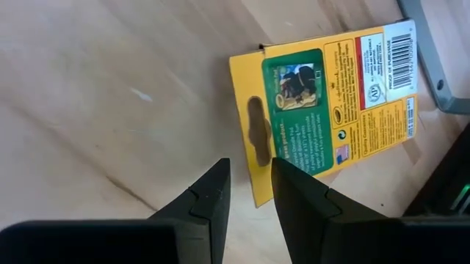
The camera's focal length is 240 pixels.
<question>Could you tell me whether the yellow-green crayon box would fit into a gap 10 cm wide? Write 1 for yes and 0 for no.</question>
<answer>1</answer>
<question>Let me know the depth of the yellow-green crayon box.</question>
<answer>12.0 cm</answer>
